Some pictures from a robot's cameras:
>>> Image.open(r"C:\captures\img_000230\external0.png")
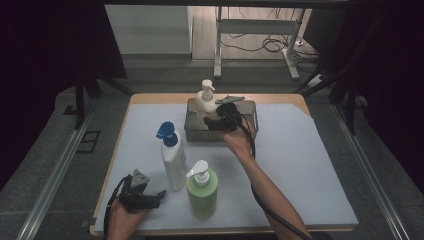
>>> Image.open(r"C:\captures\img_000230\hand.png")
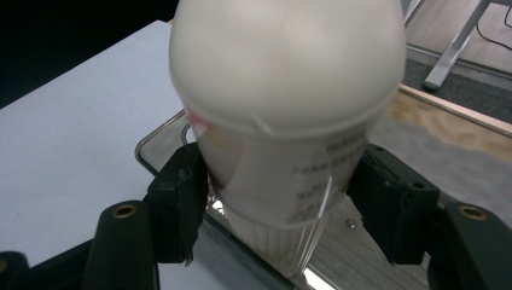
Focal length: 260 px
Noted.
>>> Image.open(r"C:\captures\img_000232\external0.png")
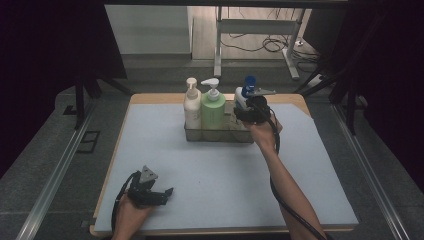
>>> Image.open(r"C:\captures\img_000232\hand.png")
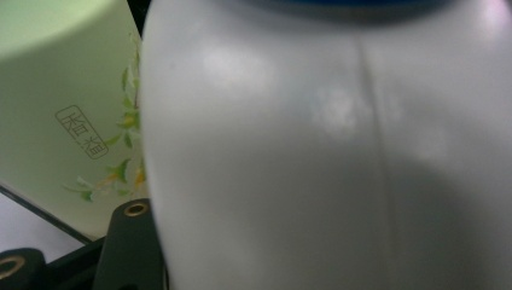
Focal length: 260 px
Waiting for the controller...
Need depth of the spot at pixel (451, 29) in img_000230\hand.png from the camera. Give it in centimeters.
146.7 cm.
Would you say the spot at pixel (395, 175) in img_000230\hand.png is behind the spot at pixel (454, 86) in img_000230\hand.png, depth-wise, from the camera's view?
No.
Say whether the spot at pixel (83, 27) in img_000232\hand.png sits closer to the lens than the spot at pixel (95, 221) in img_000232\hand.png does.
Yes.
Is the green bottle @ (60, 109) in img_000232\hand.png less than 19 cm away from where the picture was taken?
Yes.
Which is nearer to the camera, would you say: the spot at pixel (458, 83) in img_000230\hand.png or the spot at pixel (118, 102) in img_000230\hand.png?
The spot at pixel (118, 102) in img_000230\hand.png, it seems.
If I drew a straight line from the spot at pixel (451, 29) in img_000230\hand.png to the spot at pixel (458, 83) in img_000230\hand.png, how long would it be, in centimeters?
Roughly 47.4 cm.
